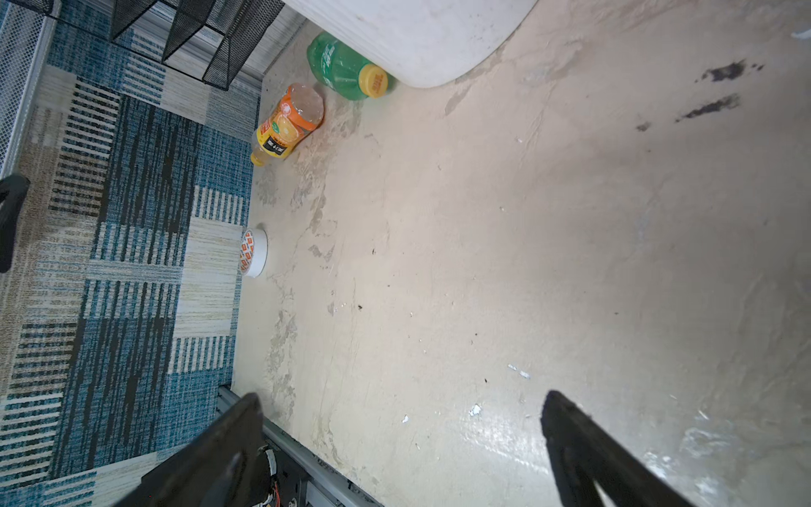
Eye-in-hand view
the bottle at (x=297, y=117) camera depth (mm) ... 421
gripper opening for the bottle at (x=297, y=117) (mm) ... 60
